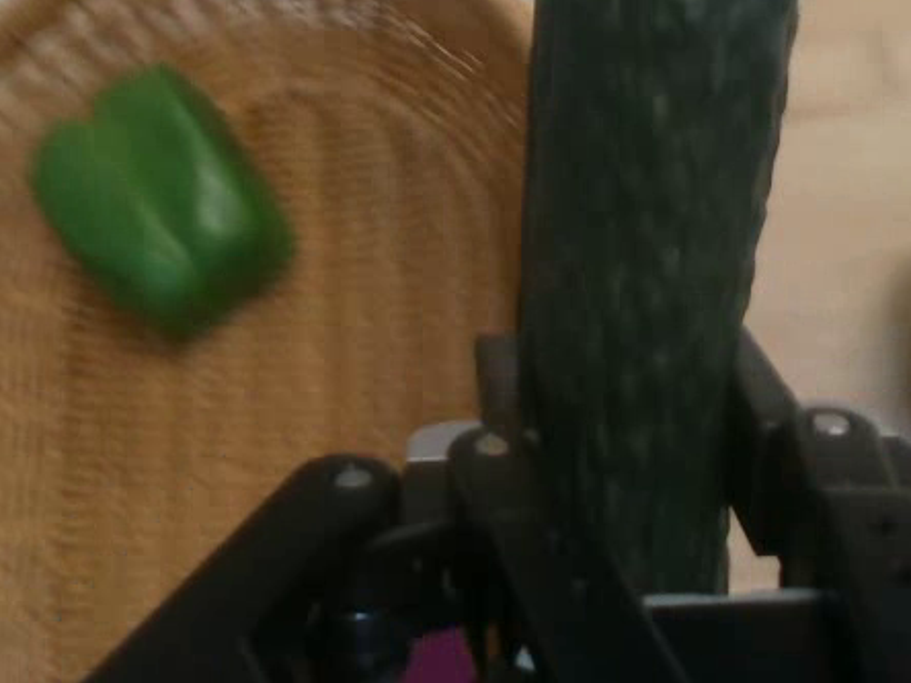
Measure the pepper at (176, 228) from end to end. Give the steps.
Real size ~ 8.3 cm
Edge pixels: (90, 108), (234, 309)
Size in pixels = sqrt((234 - 90)**2 + (309 - 108)**2) = 247 px
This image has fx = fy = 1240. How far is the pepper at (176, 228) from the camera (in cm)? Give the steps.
Distance from the camera = focal length * real size / size in pixels = 1240 * 8.3 / 247 = 41.7 cm
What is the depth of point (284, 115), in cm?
45.8
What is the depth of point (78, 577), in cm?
43.0
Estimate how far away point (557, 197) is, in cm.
15.0
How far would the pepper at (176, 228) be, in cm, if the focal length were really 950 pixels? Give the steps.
Distance from the camera = focal length * real size / size in pixels = 950 * 8.3 / 247 = 31.9 cm
